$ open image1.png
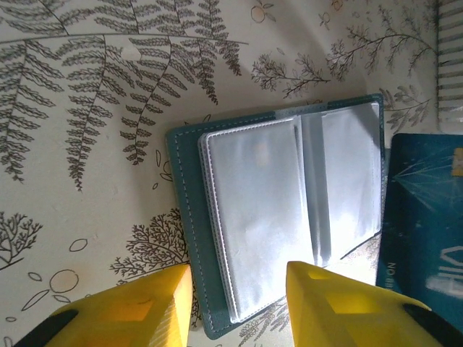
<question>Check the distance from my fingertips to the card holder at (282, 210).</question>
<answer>0.059 metres</answer>
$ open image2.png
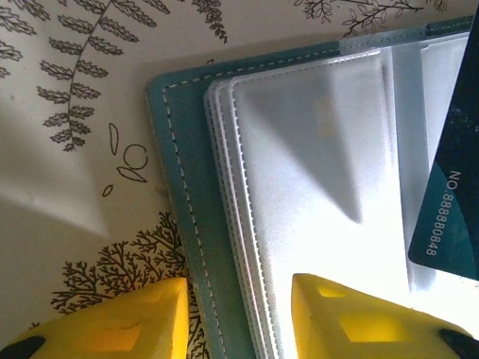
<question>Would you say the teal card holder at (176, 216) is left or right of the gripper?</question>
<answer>Left</answer>
